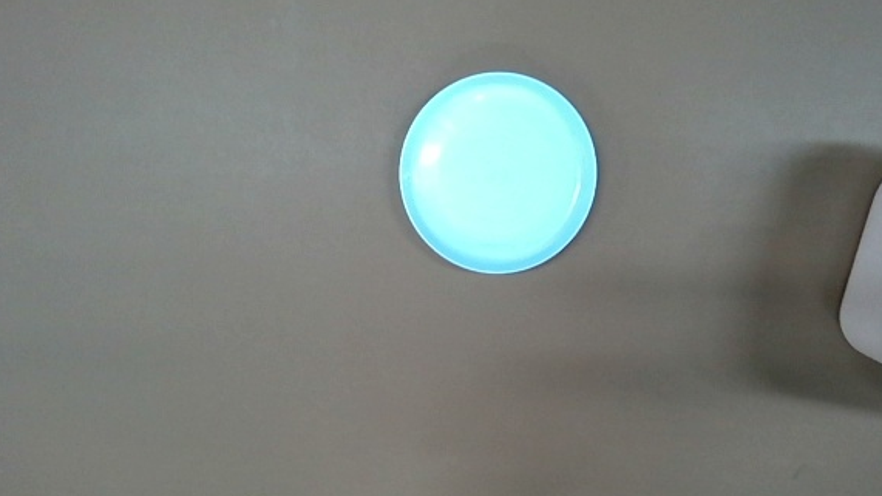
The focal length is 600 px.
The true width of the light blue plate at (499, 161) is 0.185 m.
